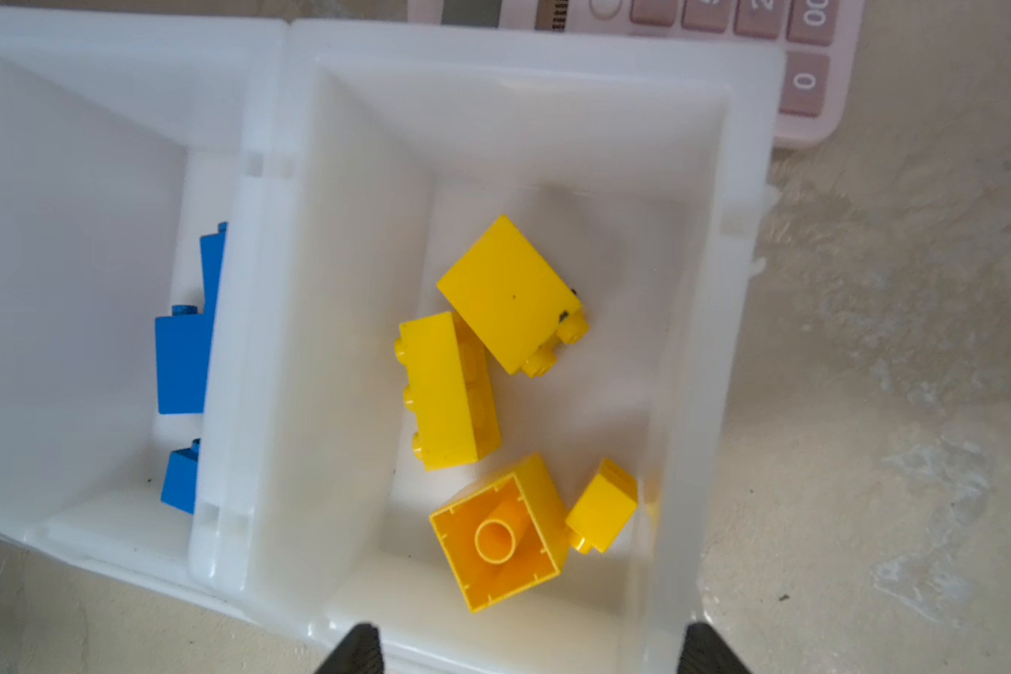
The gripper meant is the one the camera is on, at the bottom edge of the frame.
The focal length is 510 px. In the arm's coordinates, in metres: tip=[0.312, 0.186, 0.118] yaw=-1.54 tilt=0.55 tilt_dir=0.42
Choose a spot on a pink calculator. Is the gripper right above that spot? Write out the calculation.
Pink calculator: at (676, 6)
Spot straight below the gripper: (573, 553)
Gap right in the picture: about 0.033 m
Gap up in the picture: about 0.164 m
Picture right, in the arm's axes = (cos(yaw), sin(yaw)) = (cos(-1.54), sin(-1.54)) = (0.031, -1.000)
Picture up, in the arm's axes = (-sin(yaw), cos(yaw)) = (1.000, 0.031)
Move = gap right * picture right + gap up * picture up = 0.033 * (0.031, -1.000) + 0.164 * (1.000, 0.031) = (0.165, -0.028) m
Goal = tip + move = (0.312, 0.186) + (0.165, -0.028) = (0.477, 0.158) m
Length of the move = sqrt(0.165^2 + (-0.028)^2) = 0.167 m
Lined up (within 0.02 m)? 0.167 >= 0.02, so no
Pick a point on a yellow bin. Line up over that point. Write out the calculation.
Yellow bin: at (358, 301)
Spot straight below the gripper: (573, 553)
Gap right in the picture: about -0.067 m
Gap up in the picture: about 0.074 m
Picture right, in the arm's axes = (cos(yaw), sin(yaw)) = (cos(-1.54), sin(-1.54)) = (0.031, -1.000)
Picture up, in the arm's axes = (-sin(yaw), cos(yaw)) = (1.000, 0.031)
Move = gap right * picture right + gap up * picture up = -0.067 * (0.031, -1.000) + 0.074 * (1.000, 0.031) = (0.072, 0.069) m
Goal = tip + move = (0.312, 0.186) + (0.072, 0.069) = (0.384, 0.255) m
Length of the move = sqrt(0.072^2 + 0.069^2) = 0.100 m
Lined up before moving (within 0.02 m)? 0.100 >= 0.02, so no
